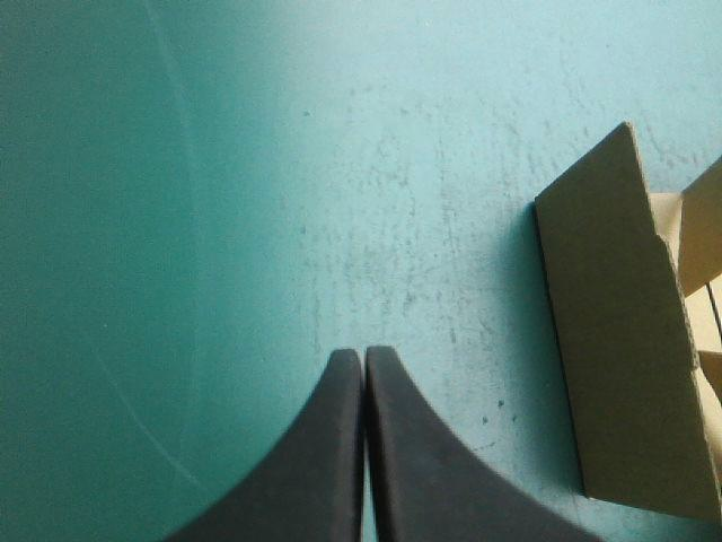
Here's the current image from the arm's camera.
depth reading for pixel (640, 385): 10 inches
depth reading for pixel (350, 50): 15 inches
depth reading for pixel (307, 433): 3 inches
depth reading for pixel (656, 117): 15 inches
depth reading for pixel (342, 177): 14 inches
